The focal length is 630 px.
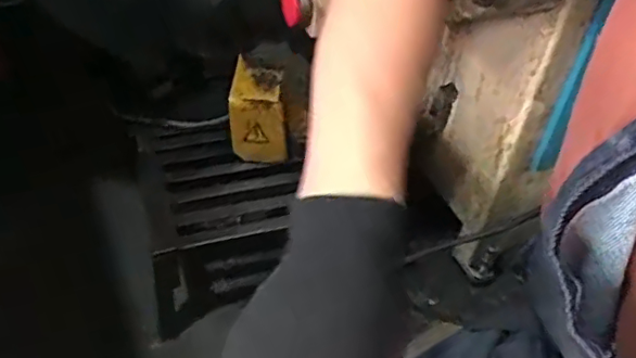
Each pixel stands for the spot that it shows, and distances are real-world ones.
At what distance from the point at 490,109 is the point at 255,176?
46.1 cm

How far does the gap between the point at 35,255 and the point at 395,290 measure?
96.8cm

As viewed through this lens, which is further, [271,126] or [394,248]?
[271,126]

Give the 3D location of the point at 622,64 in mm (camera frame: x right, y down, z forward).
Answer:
(133, -50, 283)

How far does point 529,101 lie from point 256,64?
1.722 ft

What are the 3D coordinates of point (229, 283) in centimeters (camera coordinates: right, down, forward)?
(-18.1, 21.2, 126.2)

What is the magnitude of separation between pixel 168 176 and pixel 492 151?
0.636m

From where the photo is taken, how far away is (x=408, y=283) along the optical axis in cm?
29.1

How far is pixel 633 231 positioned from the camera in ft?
0.889

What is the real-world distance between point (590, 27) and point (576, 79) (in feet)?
0.295

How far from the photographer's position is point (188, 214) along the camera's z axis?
3.764 ft

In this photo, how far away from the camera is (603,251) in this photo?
279 mm

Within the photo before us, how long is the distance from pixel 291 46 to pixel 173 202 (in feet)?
1.306

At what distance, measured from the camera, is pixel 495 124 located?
119.9 centimetres

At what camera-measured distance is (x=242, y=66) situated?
4.120 feet

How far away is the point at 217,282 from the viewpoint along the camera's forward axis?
48.86 inches

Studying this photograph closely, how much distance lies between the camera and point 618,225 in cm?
27.1

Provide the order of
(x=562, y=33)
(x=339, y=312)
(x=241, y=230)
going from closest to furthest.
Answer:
1. (x=339, y=312)
2. (x=562, y=33)
3. (x=241, y=230)

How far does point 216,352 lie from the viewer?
129.5 centimetres

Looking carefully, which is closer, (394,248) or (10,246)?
(394,248)

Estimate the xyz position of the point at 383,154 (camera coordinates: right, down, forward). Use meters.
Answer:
(0.034, -0.013, 0.329)

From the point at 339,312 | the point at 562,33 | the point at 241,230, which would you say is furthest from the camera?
the point at 241,230
